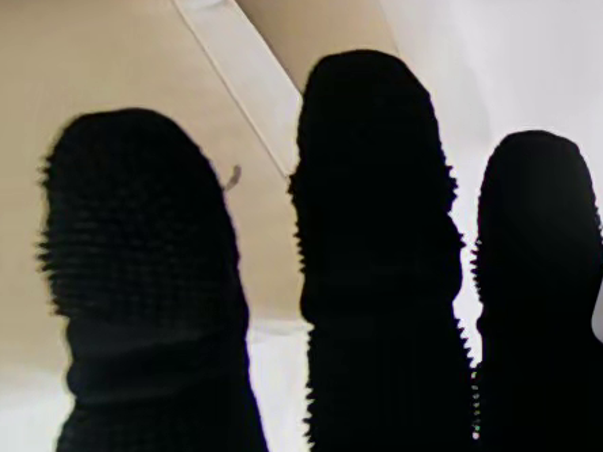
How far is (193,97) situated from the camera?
1.488ft

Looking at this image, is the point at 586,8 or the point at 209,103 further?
the point at 586,8

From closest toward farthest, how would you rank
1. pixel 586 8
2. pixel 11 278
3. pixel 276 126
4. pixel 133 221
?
pixel 133 221 < pixel 11 278 < pixel 276 126 < pixel 586 8

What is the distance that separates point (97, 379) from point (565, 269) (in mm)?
63

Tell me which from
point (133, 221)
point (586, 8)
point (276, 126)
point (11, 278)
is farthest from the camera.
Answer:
point (586, 8)

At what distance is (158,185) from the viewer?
3.45 inches

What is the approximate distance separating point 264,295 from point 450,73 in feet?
0.655

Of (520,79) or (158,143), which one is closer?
(158,143)

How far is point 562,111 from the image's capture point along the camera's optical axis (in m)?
0.518

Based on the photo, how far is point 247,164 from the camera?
0.446 meters

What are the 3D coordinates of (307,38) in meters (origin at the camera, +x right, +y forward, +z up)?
(0.007, 0.480, 0.115)

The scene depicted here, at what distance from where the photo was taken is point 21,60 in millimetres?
437

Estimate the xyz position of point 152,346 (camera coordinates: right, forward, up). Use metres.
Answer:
(-0.015, 0.088, -0.013)

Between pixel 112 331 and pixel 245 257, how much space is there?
339mm

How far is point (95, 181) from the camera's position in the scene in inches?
3.48

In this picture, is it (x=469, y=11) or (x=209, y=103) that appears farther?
(x=469, y=11)

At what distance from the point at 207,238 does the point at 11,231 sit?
0.342 meters

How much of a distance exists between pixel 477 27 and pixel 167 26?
0.661ft

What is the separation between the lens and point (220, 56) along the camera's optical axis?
466 millimetres

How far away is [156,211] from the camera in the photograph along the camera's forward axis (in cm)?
8.7

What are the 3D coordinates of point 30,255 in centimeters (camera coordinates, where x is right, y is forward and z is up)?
(-12.3, 40.7, -1.5)

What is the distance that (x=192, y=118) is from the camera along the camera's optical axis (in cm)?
45.0
